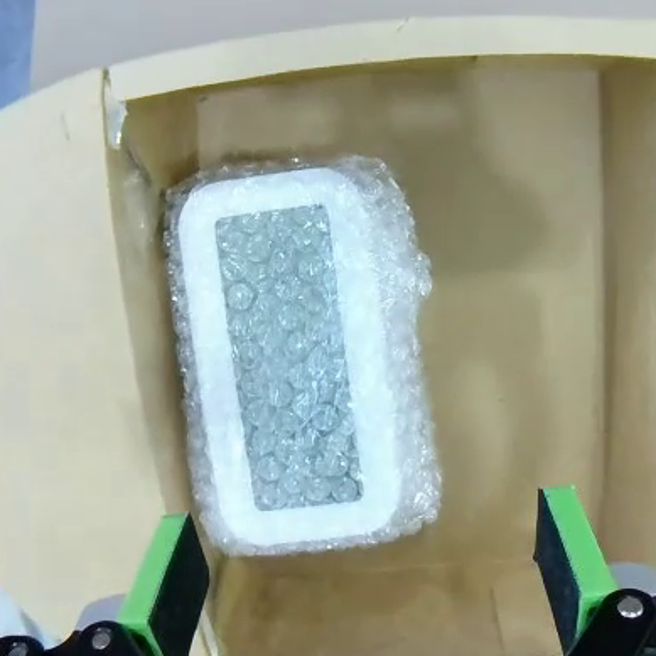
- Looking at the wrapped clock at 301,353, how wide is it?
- About 8 centimetres, judging by the image.
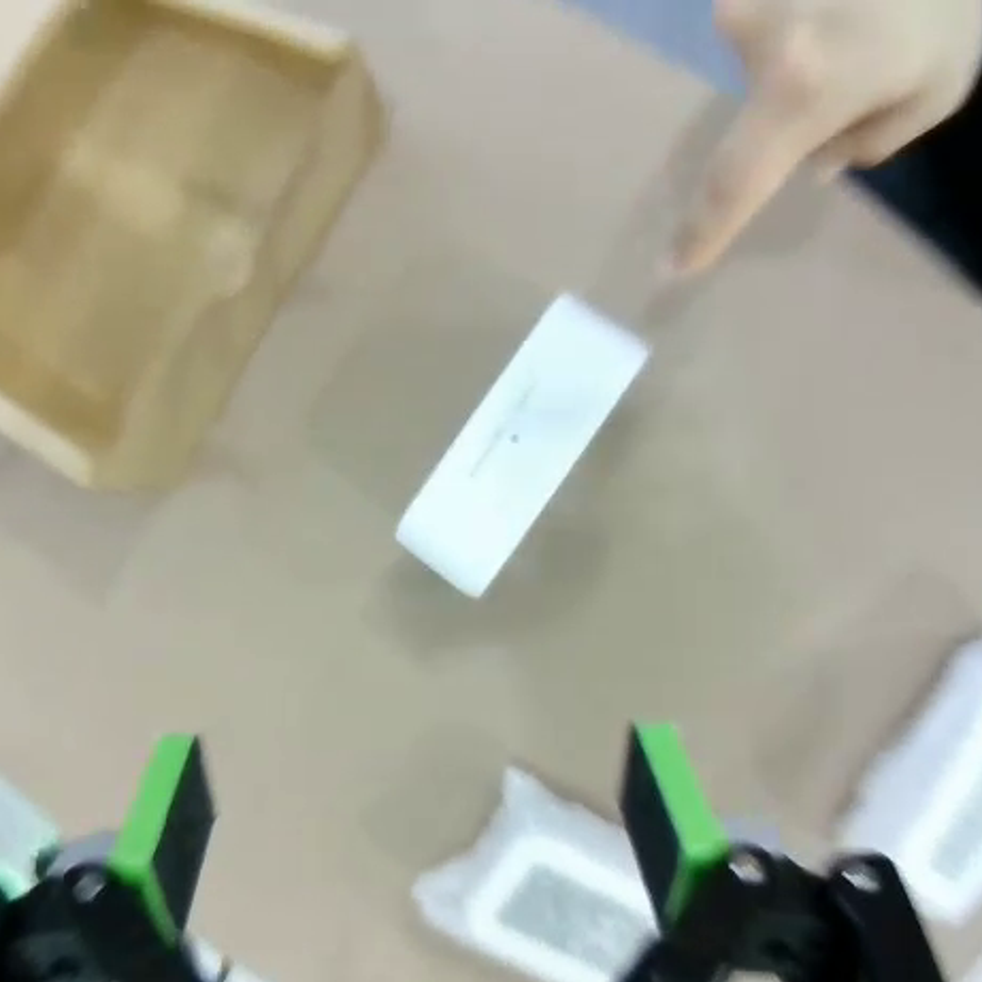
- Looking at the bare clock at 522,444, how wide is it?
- About 5 centimetres, judging by the image.
